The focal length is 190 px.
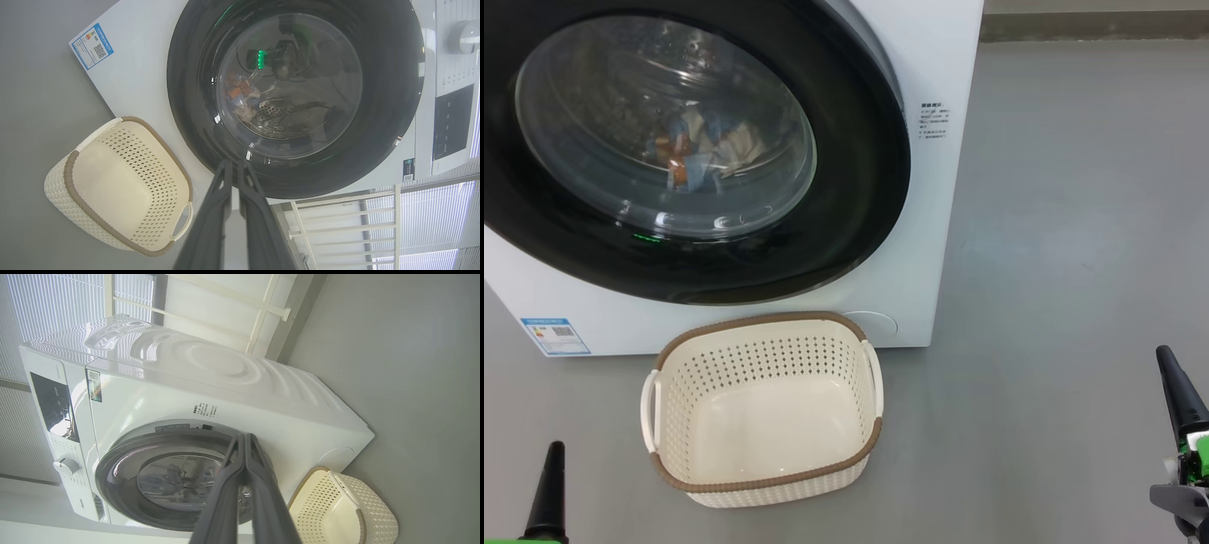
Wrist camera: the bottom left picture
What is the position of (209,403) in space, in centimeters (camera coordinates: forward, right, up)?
(39.2, -6.2, 4.4)

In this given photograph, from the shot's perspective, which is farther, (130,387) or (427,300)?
(427,300)

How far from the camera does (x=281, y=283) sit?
3.707ft

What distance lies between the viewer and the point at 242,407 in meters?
0.405

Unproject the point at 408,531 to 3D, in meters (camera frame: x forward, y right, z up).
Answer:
(0.387, 0.380, -0.241)

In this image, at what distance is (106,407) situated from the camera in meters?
0.373

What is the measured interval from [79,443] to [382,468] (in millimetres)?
766

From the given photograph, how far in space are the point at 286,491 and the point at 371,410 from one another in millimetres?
360

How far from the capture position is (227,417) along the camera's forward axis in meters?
0.416

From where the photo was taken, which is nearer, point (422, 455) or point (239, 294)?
point (422, 455)

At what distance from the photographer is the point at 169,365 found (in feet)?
1.441

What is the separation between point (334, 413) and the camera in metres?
0.546

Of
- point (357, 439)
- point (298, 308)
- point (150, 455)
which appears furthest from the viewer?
point (298, 308)

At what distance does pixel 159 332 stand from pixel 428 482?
33.64 inches

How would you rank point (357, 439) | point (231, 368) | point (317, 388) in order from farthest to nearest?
point (317, 388) > point (231, 368) > point (357, 439)

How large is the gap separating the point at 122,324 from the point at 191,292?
0.709 m

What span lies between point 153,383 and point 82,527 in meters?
1.935

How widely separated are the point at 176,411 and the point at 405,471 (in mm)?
552

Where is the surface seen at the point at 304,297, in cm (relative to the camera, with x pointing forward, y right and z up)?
(97.4, 35.9, 68.2)

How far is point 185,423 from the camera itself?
1.333ft

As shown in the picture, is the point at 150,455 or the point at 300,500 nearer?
the point at 150,455

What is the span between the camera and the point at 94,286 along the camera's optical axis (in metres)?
1.086

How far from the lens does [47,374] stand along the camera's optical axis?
0.332m
